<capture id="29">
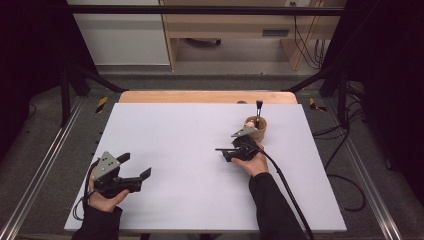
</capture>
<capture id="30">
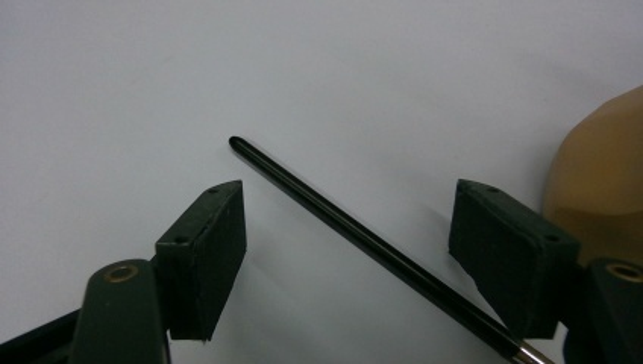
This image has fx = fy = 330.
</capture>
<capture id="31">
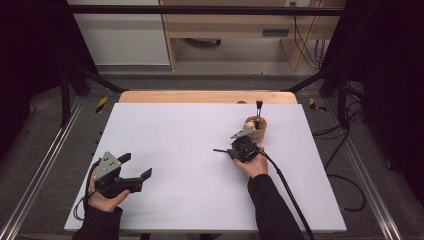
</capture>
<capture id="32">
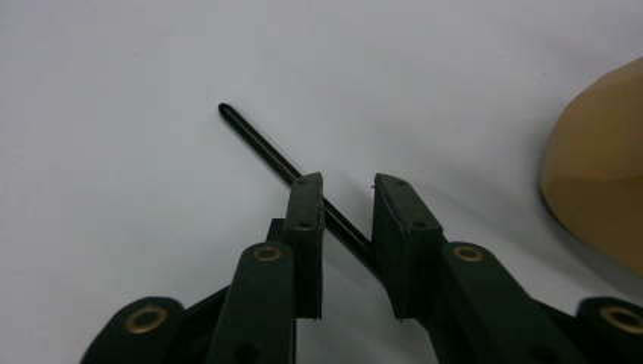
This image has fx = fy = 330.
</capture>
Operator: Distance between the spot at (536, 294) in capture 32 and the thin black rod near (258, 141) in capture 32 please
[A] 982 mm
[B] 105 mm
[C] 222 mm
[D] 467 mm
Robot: [B] 105 mm
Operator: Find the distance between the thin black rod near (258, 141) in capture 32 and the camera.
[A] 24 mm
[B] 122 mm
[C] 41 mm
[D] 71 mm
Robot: [B] 122 mm
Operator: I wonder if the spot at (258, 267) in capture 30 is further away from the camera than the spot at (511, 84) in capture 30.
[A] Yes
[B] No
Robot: [B] No
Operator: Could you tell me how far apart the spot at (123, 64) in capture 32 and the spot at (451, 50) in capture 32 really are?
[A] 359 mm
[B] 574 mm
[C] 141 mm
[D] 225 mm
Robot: [C] 141 mm
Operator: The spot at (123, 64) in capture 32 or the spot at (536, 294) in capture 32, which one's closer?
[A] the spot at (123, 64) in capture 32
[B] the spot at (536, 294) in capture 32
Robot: [B] the spot at (536, 294) in capture 32
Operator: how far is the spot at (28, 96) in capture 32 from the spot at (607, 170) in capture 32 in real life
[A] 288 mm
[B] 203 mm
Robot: [B] 203 mm
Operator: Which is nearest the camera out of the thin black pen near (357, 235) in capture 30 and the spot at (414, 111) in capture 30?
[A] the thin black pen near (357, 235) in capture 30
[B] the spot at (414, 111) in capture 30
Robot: [A] the thin black pen near (357, 235) in capture 30
